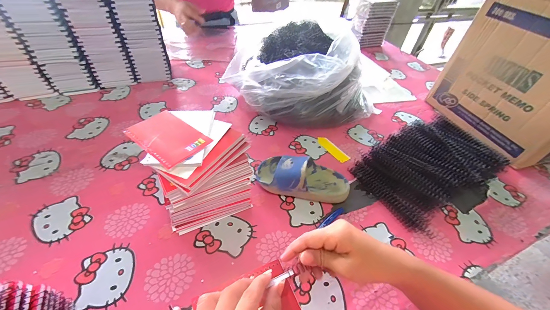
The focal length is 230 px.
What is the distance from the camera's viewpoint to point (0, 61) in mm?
534

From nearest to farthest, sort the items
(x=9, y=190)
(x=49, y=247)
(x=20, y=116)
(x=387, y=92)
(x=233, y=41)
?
(x=49, y=247) < (x=9, y=190) < (x=20, y=116) < (x=387, y=92) < (x=233, y=41)

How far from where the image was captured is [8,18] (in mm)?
495

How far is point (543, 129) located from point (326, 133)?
440 mm

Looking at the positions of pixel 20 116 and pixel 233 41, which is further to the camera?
pixel 233 41

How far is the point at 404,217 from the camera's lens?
1.365 feet

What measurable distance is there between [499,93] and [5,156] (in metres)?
1.080

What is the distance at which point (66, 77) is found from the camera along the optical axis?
0.600m

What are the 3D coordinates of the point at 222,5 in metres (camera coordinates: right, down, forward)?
(-0.262, -0.750, 1.164)

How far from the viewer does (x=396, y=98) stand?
0.796 meters

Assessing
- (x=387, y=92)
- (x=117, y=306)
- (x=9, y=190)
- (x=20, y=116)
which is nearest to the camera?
(x=117, y=306)

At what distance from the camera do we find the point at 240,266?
35.4 cm

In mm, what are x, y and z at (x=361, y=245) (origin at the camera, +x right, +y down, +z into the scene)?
(95, 100, 256)

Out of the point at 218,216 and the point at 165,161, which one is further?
the point at 218,216

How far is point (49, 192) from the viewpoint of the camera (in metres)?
0.414

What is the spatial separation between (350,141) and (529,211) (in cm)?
36.2

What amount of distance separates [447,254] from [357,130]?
0.321 metres

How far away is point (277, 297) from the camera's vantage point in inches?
9.86

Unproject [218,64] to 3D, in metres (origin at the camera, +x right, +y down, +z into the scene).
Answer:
(-0.200, -0.318, 0.820)

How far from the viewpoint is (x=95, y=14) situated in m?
0.541

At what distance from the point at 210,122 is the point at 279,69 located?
8.31 inches

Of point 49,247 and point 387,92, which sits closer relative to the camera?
point 49,247

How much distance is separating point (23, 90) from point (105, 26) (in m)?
0.268
